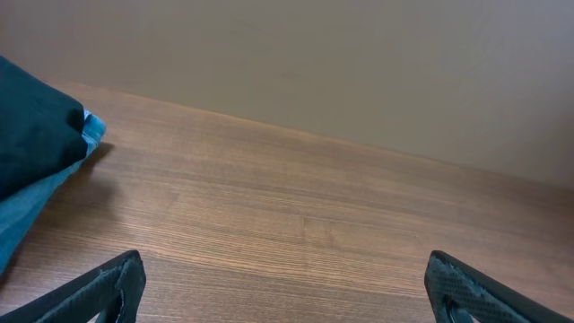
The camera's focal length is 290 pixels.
Operator: Is a small rightward camera yaw a good way to centre the cloth at <21, 206>?
(A) yes (B) no
Robot: B
Operator: Suppose the lens faces north horizontally: is the cloth at <21, 206> more to the east or west of the image centre?
(A) east (B) west
Robot: B
